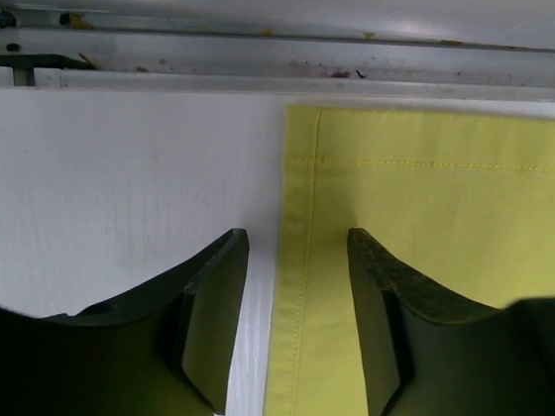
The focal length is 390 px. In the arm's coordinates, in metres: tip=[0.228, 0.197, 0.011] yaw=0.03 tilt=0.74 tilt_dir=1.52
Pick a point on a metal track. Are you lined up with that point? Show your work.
Metal track: at (287, 58)
Where the gripper would land if lowered straight down: (294, 232)
Error right in the picture ≈ -0.001 m
Error up in the picture ≈ 0.068 m
Picture right, in the arm's axes = (cos(yaw), sin(yaw)) = (cos(0.03), sin(0.03)) = (1.000, 0.030)
Picture up, in the arm's axes = (-sin(yaw), cos(yaw)) = (-0.030, 1.000)
Move = error right × picture right + error up × picture up = -0.001 × (1.000, 0.030) + 0.068 × (-0.030, 1.000) = (-0.003, 0.068) m
New position = tip + move = (0.228, 0.197) + (-0.003, 0.068) = (0.225, 0.265) m
Distance to move = √((-0.003)² + 0.068²) = 0.068 m
Lined up (within 0.02 m)? 0.068 ≥ 0.02, so no
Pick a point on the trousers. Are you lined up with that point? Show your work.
Trousers: at (466, 207)
Where the gripper would land if lowered straight down: (294, 232)
Error right in the picture ≈ 0.070 m
Error up in the picture ≈ 0.008 m
Picture right, in the arm's axes = (cos(yaw), sin(yaw)) = (cos(0.03), sin(0.03)) = (1.000, 0.030)
Picture up, in the arm's axes = (-sin(yaw), cos(yaw)) = (-0.030, 1.000)
Move = error right × picture right + error up × picture up = 0.070 × (1.000, 0.030) + 0.008 × (-0.030, 1.000) = (0.070, 0.010) m
New position = tip + move = (0.228, 0.197) + (0.070, 0.010) = (0.298, 0.207) m
Distance to move = √(0.070² + 0.010²) = 0.071 m
Lined up (within 0.02 m)? 0.071 ≥ 0.02, so no
